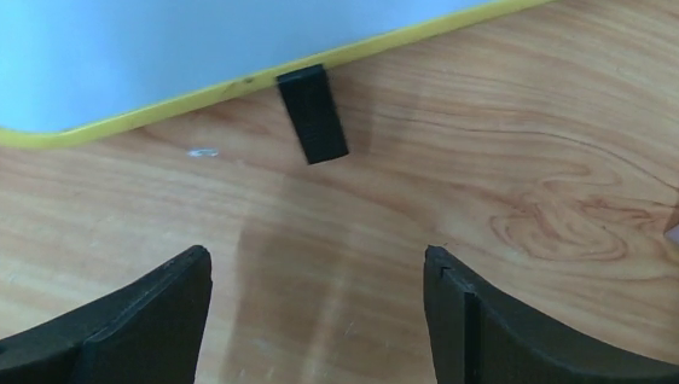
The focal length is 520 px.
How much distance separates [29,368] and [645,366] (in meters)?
0.079

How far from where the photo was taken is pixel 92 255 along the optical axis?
0.565ft

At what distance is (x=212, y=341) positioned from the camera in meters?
0.172

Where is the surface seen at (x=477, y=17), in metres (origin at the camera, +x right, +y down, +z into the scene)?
(0.038, -0.048, 0.144)

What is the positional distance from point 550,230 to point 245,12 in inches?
4.63

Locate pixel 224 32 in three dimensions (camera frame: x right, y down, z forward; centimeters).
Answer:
(-2.8, -4.0, 12.8)

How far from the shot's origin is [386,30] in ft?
0.459

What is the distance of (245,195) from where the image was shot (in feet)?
0.564

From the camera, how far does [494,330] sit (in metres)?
0.087

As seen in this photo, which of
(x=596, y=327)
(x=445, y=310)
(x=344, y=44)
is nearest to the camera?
(x=445, y=310)

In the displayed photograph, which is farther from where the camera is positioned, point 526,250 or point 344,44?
point 526,250

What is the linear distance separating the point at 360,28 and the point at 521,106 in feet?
0.218

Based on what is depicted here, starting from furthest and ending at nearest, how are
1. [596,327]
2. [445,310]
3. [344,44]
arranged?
[596,327] → [344,44] → [445,310]

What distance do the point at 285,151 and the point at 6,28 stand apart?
8.4 centimetres

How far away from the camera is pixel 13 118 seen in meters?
0.134

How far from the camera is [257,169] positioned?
0.564 ft

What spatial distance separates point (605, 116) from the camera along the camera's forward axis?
0.172 meters

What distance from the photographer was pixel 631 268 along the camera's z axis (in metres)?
0.171

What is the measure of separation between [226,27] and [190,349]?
80mm

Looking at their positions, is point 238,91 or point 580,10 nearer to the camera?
point 238,91

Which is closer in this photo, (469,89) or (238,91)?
(238,91)

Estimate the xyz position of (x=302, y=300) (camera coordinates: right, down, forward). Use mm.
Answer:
(-12, 36, 172)

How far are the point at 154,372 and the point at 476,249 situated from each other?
0.108m
